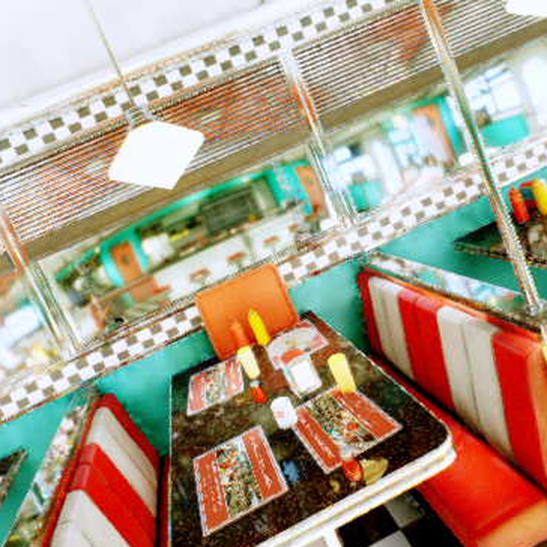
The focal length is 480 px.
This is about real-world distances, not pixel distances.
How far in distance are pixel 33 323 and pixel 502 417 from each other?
258cm

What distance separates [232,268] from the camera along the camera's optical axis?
3.16 m

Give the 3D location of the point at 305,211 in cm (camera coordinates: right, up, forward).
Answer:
(21, 43, 319)

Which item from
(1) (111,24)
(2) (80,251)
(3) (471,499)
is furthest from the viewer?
(2) (80,251)

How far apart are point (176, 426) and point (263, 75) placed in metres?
2.14

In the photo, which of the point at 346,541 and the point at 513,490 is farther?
the point at 346,541

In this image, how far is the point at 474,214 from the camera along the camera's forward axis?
11.2 feet

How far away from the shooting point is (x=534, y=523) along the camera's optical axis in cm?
188

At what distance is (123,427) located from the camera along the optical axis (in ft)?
9.66

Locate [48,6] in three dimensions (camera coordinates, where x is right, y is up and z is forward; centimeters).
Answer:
(-116, 138, 229)

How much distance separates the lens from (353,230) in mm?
3229

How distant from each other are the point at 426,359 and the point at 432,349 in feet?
0.45

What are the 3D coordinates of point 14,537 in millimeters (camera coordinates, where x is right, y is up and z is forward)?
(-936, -936, 1781)

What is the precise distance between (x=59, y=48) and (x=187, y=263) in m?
1.46

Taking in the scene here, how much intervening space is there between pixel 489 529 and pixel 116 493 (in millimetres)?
1613

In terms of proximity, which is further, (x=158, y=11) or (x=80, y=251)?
(x=80, y=251)

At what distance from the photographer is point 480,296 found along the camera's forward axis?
81.1 inches

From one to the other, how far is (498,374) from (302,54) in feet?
7.20

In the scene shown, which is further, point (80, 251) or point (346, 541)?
point (80, 251)

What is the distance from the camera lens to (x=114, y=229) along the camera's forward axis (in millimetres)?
2957

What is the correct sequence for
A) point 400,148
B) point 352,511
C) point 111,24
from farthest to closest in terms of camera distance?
point 400,148 > point 111,24 > point 352,511

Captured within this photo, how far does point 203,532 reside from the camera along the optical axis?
1.70m

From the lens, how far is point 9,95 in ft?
8.43
